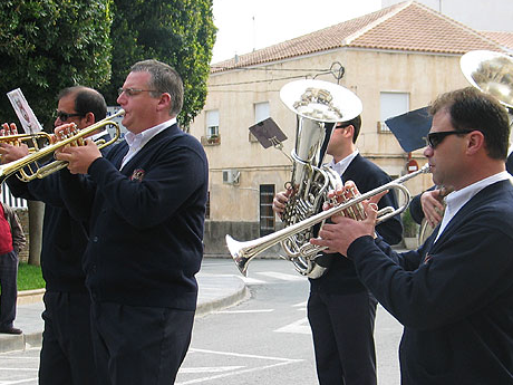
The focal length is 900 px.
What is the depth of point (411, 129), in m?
4.473
